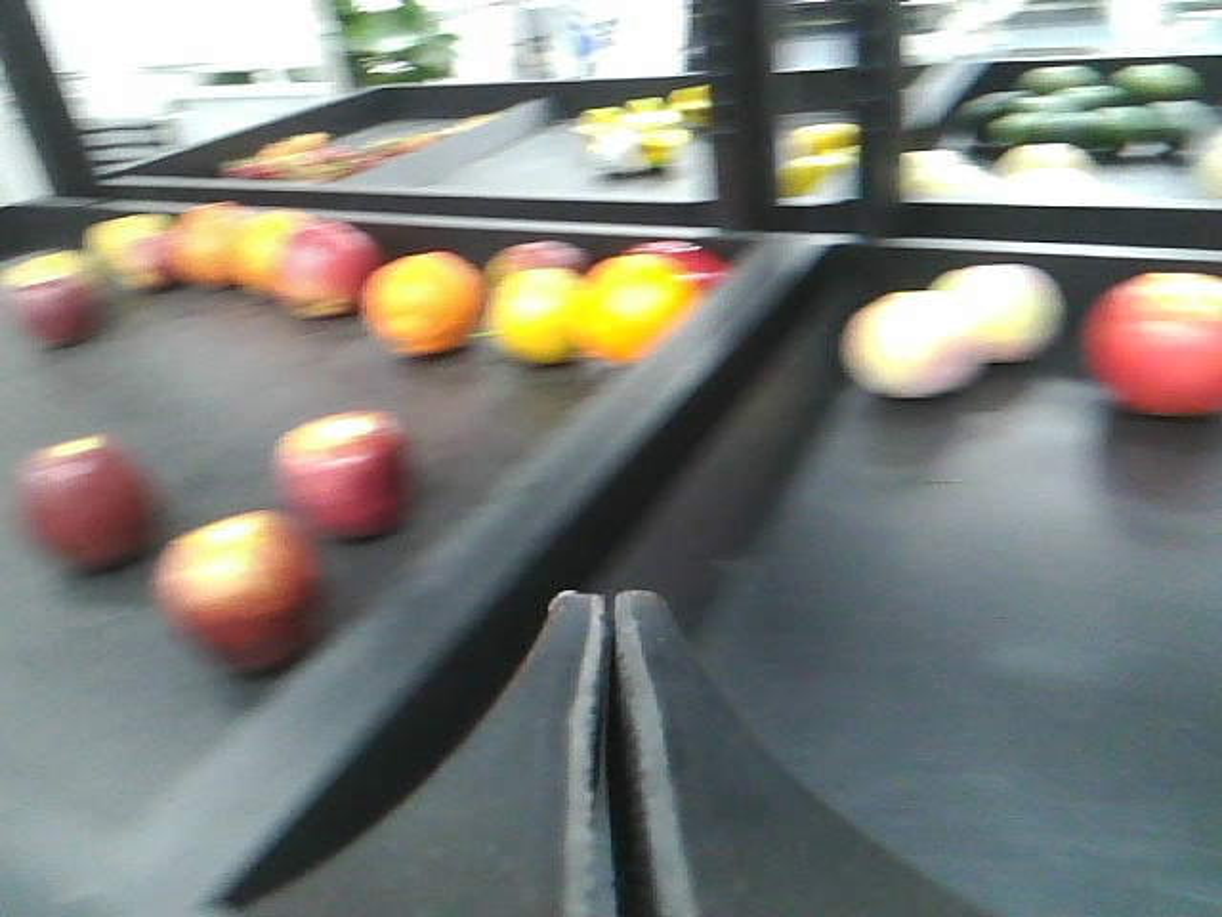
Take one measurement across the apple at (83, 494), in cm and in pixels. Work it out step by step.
Real size ≈ 8.1 cm
Endpoints: (70, 443), (104, 568)
Size in the image = √((104 - 70)² + (568 - 443)²) = 130 px
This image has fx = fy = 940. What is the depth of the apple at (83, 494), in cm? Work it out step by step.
Distance from the camera = focal length · real size / size in the image = 940 · 8.1 / 130 = 58.6 cm
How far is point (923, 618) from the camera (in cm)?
49.4
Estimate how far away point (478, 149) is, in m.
1.62
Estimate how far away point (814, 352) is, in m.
0.76
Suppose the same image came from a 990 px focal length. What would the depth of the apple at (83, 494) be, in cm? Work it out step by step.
Distance from the camera = focal length · real size / size in the image = 990 · 8.1 / 130 = 61.7 cm
